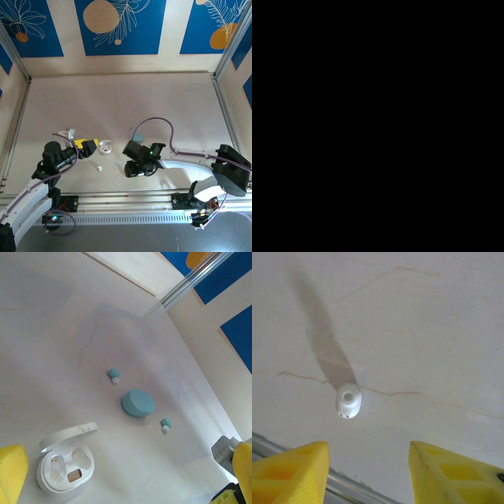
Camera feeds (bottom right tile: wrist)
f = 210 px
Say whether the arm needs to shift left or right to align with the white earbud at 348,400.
left
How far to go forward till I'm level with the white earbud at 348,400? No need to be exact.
3 centimetres
